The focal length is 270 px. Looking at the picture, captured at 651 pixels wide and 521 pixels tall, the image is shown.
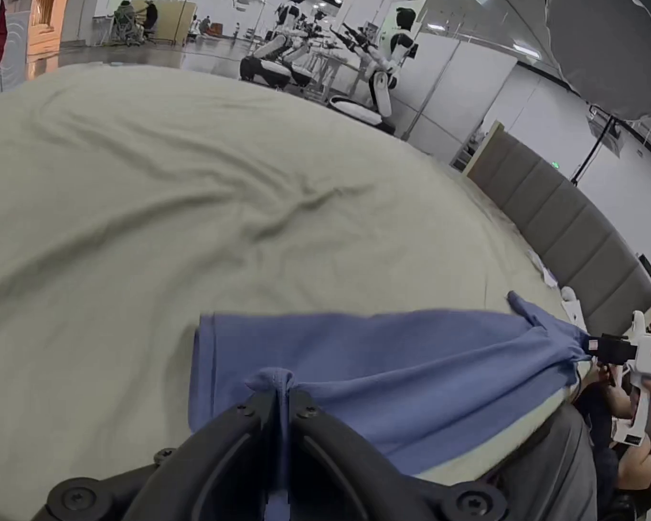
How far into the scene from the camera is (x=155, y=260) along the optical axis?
176 mm

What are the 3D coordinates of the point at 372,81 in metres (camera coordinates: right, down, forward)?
(0.534, -1.806, 2.377)

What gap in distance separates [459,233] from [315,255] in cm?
40.9

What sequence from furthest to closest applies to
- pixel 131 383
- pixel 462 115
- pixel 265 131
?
pixel 462 115 > pixel 265 131 > pixel 131 383

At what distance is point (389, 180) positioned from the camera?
1.847ft

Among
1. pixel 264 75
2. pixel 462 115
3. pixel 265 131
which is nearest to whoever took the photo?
pixel 265 131

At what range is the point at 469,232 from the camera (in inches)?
23.14

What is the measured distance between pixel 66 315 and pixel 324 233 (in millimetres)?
252

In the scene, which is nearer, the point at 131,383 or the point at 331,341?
the point at 131,383

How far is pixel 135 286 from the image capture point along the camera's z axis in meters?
0.154

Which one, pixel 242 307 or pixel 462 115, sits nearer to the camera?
pixel 242 307

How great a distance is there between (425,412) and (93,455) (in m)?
0.201

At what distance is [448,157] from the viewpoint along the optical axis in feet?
9.297

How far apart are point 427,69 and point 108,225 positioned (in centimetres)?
430.8

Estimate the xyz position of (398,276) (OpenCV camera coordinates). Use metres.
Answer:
(0.083, 0.018, 0.304)

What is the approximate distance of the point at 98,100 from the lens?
0.342 metres

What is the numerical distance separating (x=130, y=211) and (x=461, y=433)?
13.21 inches

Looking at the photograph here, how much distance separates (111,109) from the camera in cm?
32.7

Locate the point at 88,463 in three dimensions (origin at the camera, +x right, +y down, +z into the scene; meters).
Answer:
(-0.113, 0.101, 0.071)

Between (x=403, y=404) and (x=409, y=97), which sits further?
(x=409, y=97)

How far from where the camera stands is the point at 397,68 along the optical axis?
7.022ft

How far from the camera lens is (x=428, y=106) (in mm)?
3126

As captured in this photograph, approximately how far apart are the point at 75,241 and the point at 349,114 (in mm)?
2712
